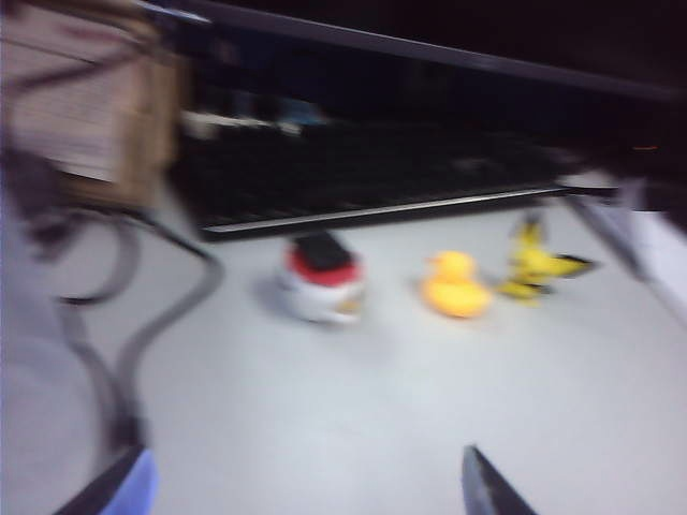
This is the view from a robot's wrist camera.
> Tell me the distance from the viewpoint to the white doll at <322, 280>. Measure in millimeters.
314 mm
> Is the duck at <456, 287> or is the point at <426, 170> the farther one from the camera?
the point at <426, 170>
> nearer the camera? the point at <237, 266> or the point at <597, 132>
the point at <237, 266>
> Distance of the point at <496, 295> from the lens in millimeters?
422 mm
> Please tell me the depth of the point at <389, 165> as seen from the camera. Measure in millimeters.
490 mm
